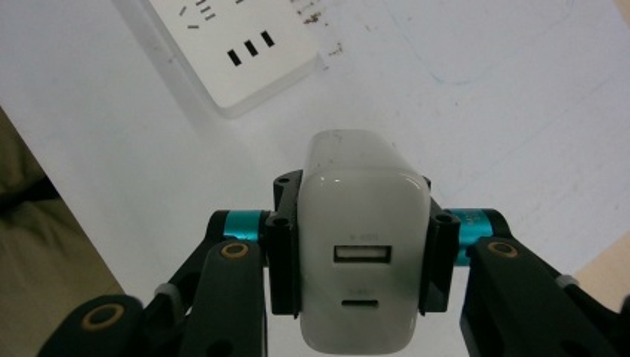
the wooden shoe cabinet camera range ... not in the image
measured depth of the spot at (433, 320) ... 26.6cm
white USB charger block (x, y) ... (363, 238)
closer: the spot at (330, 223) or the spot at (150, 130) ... the spot at (330, 223)
